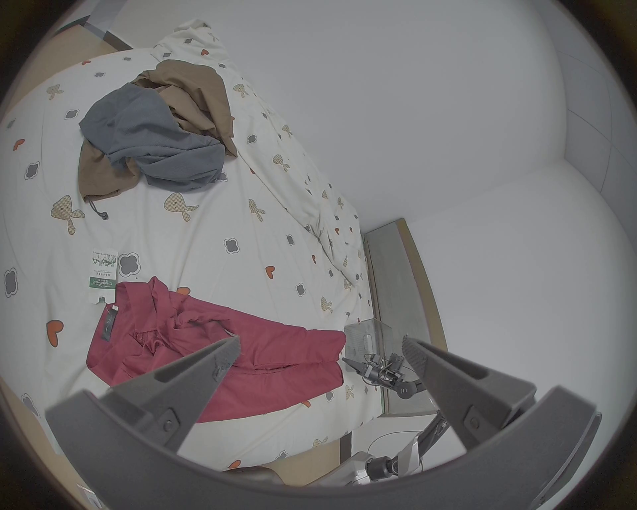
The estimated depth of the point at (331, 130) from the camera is 35.6 inches.
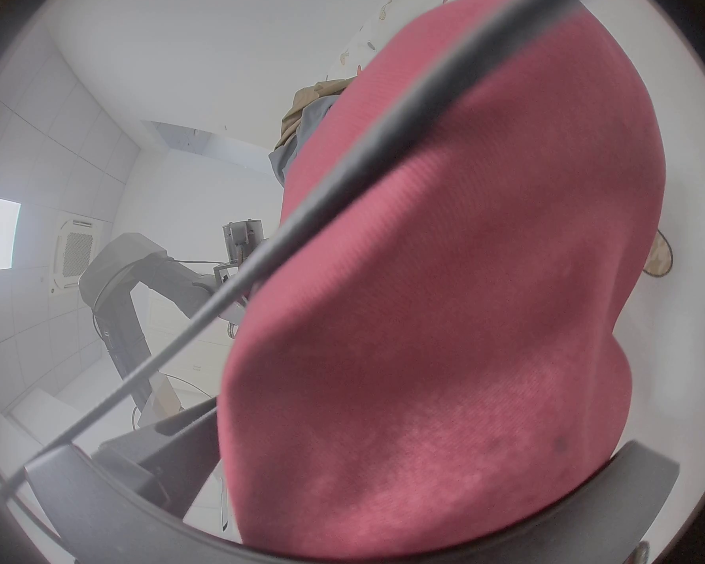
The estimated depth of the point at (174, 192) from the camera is 88.2 inches.
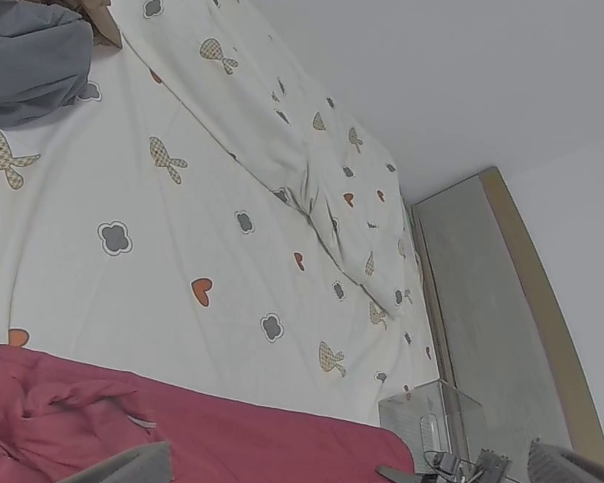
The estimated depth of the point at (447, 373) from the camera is 44.9 inches.
